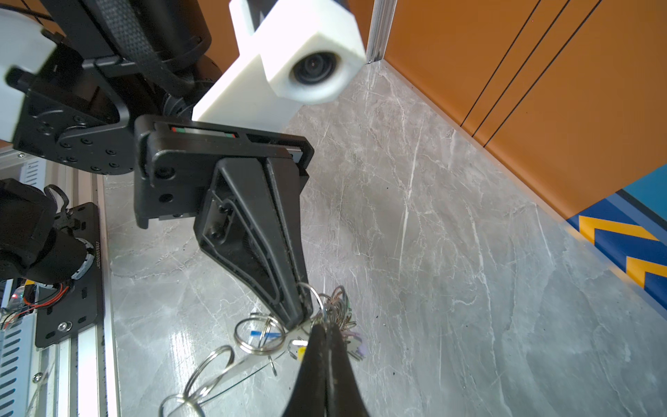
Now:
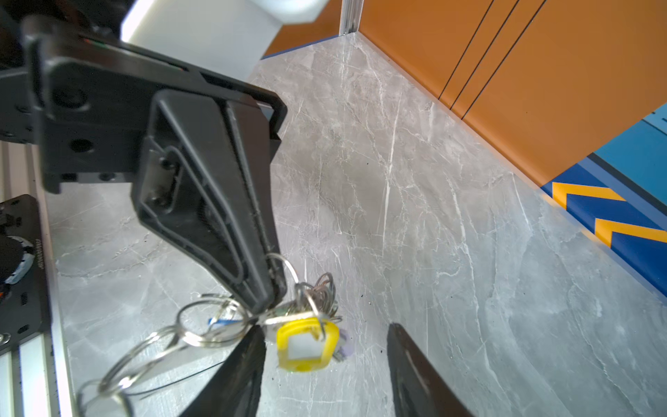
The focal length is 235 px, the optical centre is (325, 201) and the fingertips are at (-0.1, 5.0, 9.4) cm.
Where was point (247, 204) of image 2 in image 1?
[282, 243]
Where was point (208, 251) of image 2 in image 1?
[252, 276]
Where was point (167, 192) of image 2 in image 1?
[221, 227]
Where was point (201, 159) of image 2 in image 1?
[249, 209]
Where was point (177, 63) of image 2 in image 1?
[230, 130]
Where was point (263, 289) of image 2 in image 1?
[295, 311]
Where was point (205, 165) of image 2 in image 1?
[252, 214]
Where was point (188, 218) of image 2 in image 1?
[236, 246]
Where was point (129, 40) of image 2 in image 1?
[198, 119]
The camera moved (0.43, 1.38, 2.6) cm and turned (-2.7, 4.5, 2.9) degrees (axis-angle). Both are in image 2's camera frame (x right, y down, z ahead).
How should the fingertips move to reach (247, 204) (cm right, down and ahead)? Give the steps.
Match in image 1: (282, 243)
Lens distortion: small, but non-square pixels can throw off triangulation
Depth by eye ≈ 8.9 cm
Right of the camera = (x - centre x) × depth / focal length = (247 - 325) × 8.9 / 235 = -3.0 cm
Down from the camera = (y - centre y) × depth / focal length = (204 - 201) × 8.9 / 235 = 0.1 cm
From the fingertips = (right, down, depth) - fingertips = (-3.0, 0.1, 8.9) - (-0.1, 5.0, 9.4) = (-2.9, -4.9, -0.5) cm
If I closed now, would that point be between the fingertips? no
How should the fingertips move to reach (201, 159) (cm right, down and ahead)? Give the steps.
Match in image 1: (249, 209)
Lens distortion: small, but non-square pixels can throw off triangulation
Depth by eye ≈ 8.4 cm
Right of the camera = (x - centre x) × depth / focal length = (201 - 325) × 8.4 / 235 = -4.4 cm
Down from the camera = (y - centre y) × depth / focal length = (159 - 201) × 8.4 / 235 = -1.5 cm
From the fingertips = (right, down, depth) - fingertips = (-4.4, -1.5, 8.4) - (-0.1, 5.0, 9.4) = (-4.3, -6.5, -1.0) cm
If I closed now, would that point be between the fingertips? no
